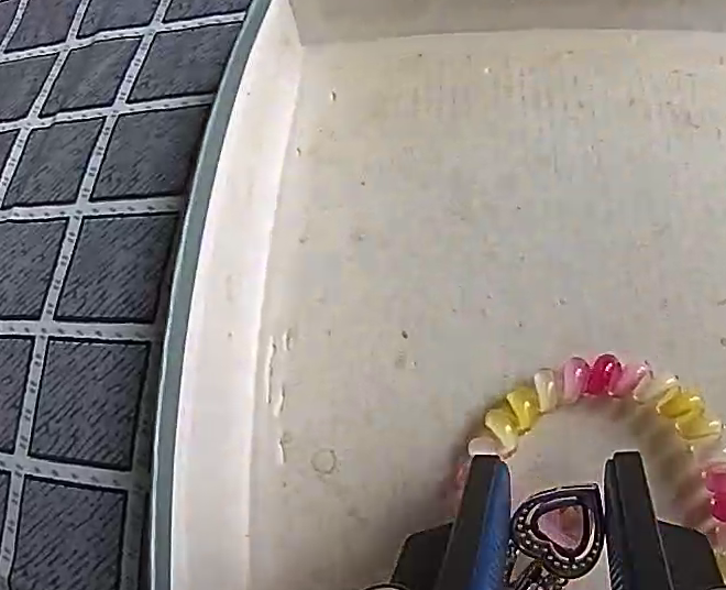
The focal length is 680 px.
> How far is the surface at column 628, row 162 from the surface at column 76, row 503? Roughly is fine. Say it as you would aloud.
one hundred seventy-three millimetres
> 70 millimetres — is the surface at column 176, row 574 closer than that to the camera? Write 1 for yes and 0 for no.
0
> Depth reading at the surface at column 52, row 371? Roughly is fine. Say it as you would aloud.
one hundred eighty-three millimetres
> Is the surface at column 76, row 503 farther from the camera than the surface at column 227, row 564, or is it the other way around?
the surface at column 76, row 503
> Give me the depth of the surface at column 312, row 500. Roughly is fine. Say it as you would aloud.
one hundred forty-nine millimetres
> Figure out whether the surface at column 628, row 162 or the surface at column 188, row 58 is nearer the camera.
the surface at column 628, row 162
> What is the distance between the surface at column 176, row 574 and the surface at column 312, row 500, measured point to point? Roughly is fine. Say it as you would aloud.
thirty-nine millimetres
